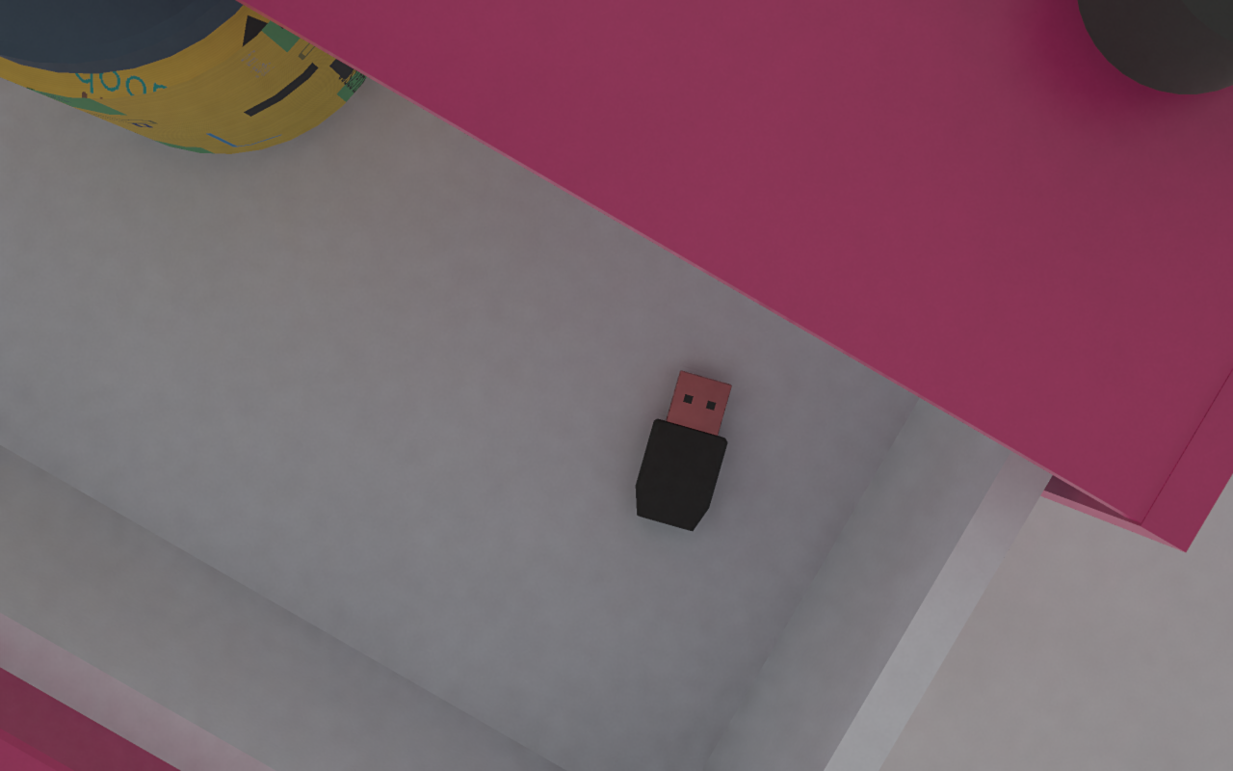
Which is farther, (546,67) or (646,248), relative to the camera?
(646,248)

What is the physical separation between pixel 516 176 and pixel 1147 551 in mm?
533

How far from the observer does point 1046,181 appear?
0.828 ft

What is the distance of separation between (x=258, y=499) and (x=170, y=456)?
0.073ft

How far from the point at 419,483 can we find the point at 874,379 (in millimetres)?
106

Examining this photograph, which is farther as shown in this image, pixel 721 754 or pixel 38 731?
pixel 721 754

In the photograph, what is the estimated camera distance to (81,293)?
391mm

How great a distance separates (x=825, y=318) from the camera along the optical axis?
0.253 m

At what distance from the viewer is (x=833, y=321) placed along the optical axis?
0.253 metres

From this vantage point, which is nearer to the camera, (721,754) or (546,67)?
(546,67)

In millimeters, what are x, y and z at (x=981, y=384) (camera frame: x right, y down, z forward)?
(54, 0, 253)

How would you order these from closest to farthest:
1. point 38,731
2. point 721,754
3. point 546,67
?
1. point 546,67
2. point 38,731
3. point 721,754

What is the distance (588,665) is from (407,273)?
98 millimetres

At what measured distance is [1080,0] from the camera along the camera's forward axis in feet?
0.821

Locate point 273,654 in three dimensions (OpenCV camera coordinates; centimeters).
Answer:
(-7.0, 5.5, 35.3)

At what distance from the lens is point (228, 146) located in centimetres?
37.0

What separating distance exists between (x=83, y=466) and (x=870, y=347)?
8.34 inches

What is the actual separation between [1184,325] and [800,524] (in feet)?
0.494

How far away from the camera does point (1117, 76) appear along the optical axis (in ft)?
0.826

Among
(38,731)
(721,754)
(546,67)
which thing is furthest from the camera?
(721,754)

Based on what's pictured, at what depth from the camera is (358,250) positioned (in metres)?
0.390

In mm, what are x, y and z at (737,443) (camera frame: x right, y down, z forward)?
(27, 13, 392)

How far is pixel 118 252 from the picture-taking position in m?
0.390
